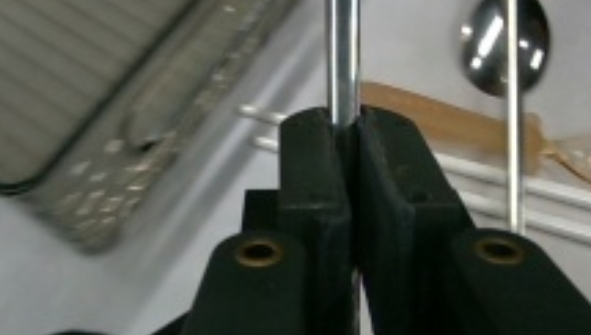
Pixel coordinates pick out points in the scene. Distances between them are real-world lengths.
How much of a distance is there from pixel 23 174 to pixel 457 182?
0.169 m

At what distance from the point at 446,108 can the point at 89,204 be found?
13.6 cm

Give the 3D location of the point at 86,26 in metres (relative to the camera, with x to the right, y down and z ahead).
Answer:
(-0.091, -0.062, 0.255)

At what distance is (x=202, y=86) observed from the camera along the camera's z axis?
0.215m

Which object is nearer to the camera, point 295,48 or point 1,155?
point 1,155

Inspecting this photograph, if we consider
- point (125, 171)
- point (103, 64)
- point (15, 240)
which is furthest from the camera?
point (103, 64)

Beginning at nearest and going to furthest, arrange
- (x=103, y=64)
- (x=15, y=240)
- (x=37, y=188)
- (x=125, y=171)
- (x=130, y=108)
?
(x=37, y=188), (x=130, y=108), (x=125, y=171), (x=15, y=240), (x=103, y=64)

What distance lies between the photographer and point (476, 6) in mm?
253

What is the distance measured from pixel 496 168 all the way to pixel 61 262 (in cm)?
16.9

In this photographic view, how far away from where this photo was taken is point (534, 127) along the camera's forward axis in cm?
23.4

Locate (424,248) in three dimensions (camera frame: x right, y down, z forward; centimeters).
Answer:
(1.6, 1.0, 7.6)

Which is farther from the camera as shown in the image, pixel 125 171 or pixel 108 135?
pixel 125 171

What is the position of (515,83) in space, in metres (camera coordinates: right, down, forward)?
(0.090, -0.035, 0.243)

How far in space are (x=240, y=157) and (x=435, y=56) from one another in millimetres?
96

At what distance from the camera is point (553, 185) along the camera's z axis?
23.5 cm

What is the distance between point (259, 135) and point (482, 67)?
99mm

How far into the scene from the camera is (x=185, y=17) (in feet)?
0.558

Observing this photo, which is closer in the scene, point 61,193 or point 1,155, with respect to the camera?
point 61,193

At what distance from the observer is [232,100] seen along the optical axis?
9.66 inches

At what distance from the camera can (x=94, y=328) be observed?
0.213 metres

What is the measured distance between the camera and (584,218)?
232 mm

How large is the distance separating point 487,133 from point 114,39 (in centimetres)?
16.0

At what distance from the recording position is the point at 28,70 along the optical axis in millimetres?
246
